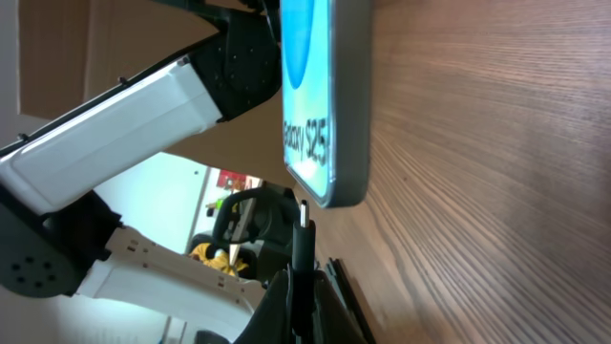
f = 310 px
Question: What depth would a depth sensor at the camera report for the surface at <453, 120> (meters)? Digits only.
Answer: 0.377

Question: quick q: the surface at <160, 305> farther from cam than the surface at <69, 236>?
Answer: yep

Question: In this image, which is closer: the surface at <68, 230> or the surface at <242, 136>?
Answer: surface at <68, 230>

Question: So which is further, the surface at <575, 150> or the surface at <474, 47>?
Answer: surface at <474, 47>

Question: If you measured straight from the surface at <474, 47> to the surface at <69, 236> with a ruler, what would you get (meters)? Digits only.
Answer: 0.481

